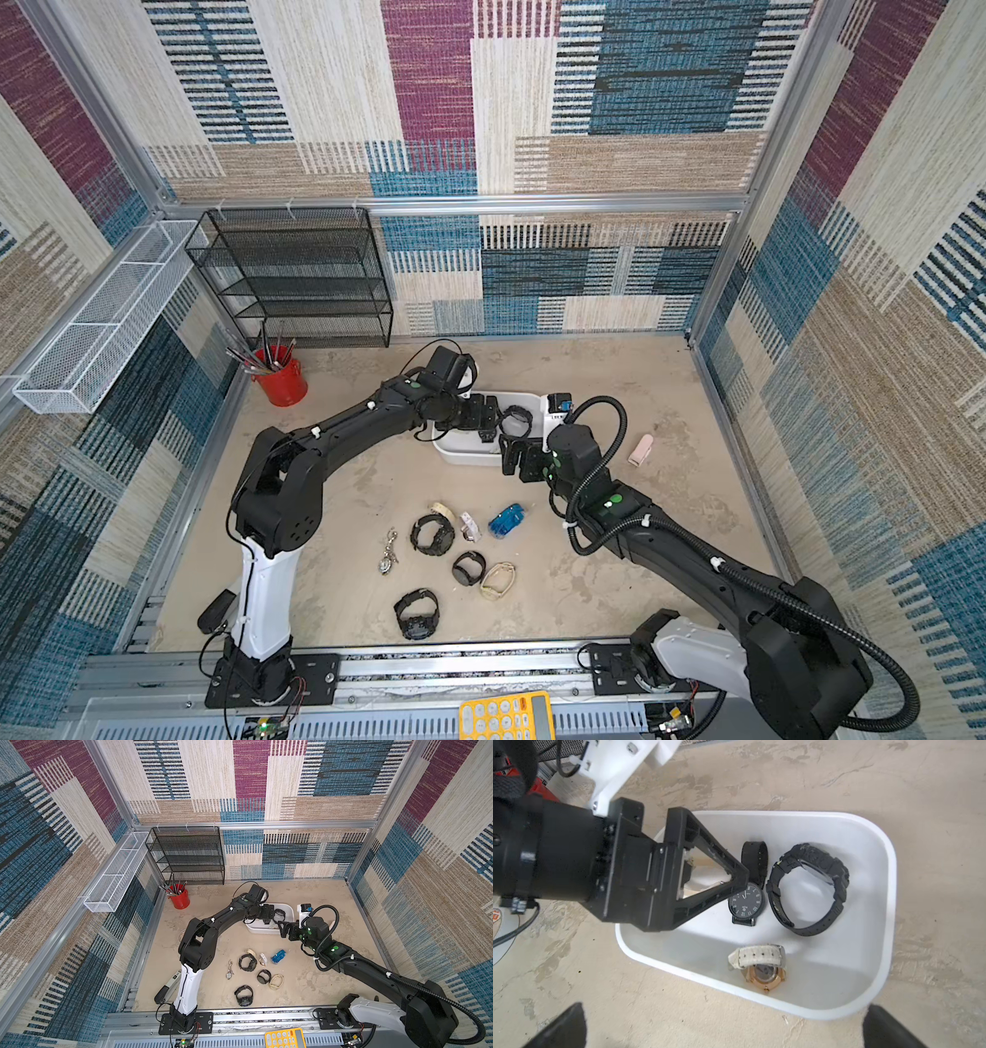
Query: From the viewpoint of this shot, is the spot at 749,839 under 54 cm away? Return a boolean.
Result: True
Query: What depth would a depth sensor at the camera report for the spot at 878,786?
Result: Approximately 34.4 cm
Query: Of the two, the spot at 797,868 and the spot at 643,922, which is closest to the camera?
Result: The spot at 643,922
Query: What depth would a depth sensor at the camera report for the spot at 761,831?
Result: Approximately 30.9 cm
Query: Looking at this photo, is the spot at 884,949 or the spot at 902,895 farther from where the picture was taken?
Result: The spot at 902,895
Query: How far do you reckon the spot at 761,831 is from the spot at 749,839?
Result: Approximately 2.1 cm
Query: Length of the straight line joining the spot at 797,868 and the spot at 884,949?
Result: Approximately 14.1 cm
